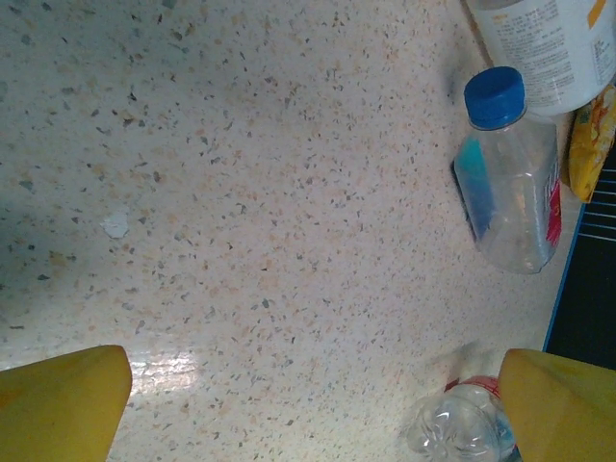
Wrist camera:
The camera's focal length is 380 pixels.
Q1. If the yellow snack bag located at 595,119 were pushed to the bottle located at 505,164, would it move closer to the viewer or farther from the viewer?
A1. closer

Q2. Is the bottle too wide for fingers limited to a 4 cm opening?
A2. Yep

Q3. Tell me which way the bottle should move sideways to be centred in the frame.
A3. left

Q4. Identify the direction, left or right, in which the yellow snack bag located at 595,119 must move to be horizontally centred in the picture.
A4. left

